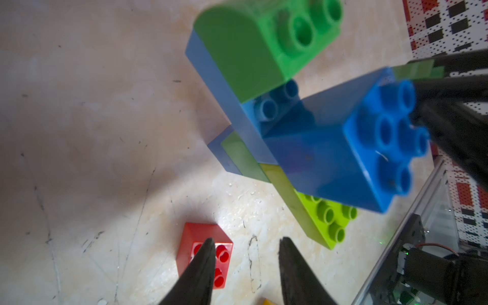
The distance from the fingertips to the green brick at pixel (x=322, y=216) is 1.7 inches.
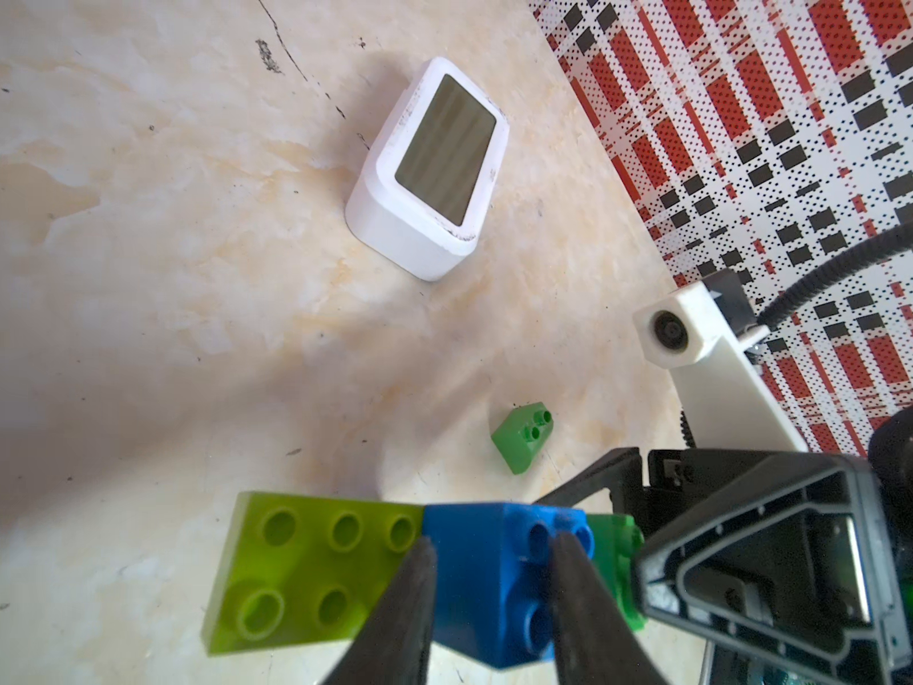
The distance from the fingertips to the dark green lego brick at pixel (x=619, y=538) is 2.0 inches.
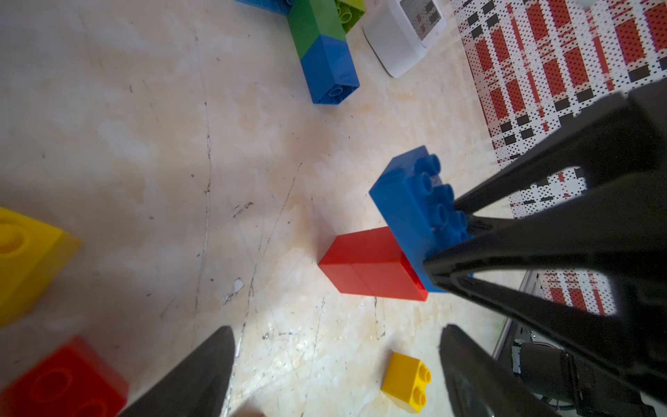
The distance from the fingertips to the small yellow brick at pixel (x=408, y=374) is 5.4 inches.
